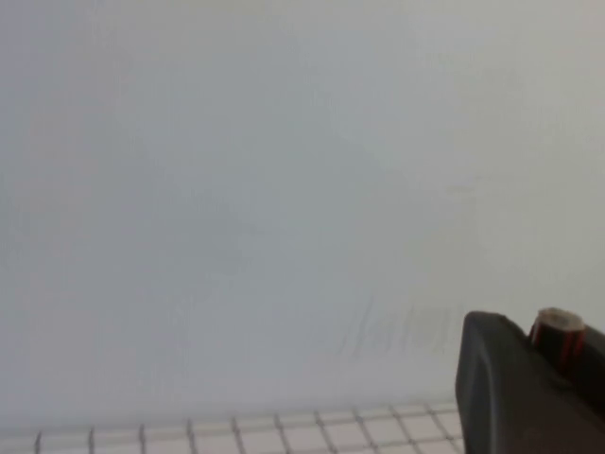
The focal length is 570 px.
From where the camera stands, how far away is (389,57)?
51.5 centimetres

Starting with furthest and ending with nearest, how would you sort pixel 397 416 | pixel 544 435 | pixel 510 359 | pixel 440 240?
pixel 397 416 → pixel 440 240 → pixel 510 359 → pixel 544 435

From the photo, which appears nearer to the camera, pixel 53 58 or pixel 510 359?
pixel 510 359

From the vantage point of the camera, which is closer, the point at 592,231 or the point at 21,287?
the point at 21,287

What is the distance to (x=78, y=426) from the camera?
1.869 ft

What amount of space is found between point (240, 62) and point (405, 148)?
177 millimetres

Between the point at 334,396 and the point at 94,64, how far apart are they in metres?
0.432

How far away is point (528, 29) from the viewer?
54.6 cm

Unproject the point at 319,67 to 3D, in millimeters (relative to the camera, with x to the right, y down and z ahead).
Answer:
(21, -145, 500)

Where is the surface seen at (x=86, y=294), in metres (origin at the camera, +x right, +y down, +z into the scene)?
(-0.186, 0.053, 0.511)

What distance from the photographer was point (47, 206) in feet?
1.557

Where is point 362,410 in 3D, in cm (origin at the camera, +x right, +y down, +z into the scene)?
(7.7, 20.4, 66.7)

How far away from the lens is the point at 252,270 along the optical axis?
55.2 cm

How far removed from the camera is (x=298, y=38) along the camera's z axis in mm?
486

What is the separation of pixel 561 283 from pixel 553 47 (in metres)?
0.283

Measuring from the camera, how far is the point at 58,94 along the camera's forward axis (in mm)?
444

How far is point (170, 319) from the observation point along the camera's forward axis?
1.792 feet

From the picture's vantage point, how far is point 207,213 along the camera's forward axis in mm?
513

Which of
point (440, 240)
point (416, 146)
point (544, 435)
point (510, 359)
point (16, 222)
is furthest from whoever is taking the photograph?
point (440, 240)

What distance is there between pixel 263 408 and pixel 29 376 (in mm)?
240

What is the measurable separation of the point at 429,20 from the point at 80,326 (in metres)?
0.417

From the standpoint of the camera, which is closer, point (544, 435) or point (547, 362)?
point (544, 435)

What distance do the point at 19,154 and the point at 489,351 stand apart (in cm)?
44.0
